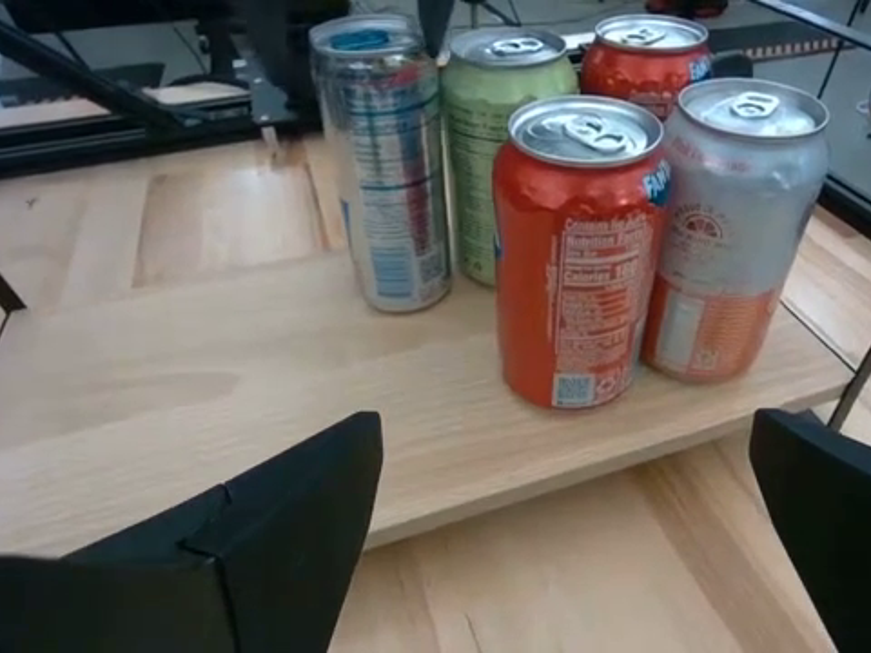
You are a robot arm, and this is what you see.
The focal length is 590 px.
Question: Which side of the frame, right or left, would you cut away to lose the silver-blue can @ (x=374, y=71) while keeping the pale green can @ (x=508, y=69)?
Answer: left

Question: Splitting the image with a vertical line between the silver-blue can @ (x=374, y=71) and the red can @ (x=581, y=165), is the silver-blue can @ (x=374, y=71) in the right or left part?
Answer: left

